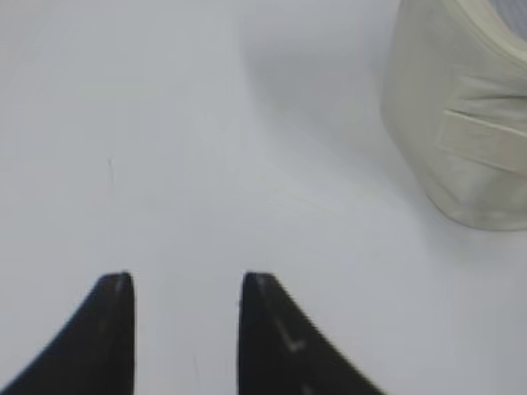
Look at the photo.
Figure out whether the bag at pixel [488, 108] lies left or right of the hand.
right
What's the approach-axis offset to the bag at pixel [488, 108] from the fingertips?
25.5 cm
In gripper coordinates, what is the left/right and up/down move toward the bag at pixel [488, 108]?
right: 17.4 cm, then down: 4.0 cm
